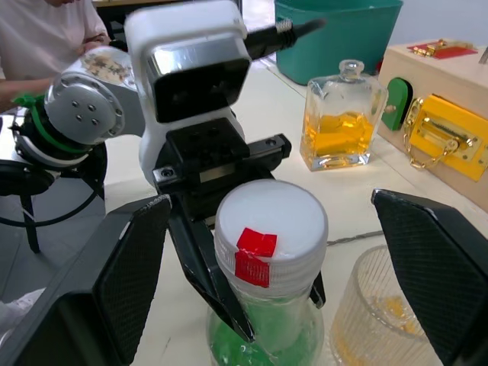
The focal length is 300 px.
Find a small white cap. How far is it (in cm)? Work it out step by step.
Location: (267, 206)
Endpoints: (215, 233), (325, 243)
Apparent size = sqrt((325 - 215)^2 + (243 - 233)^2) = 110 px
True size ≈ 3.5 cm
Depth = focal length * true size / apparent size = 300 * 3.5 / 110 = 9.5 cm
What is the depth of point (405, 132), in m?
0.443
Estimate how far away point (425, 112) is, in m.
0.397
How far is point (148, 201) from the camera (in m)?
0.087
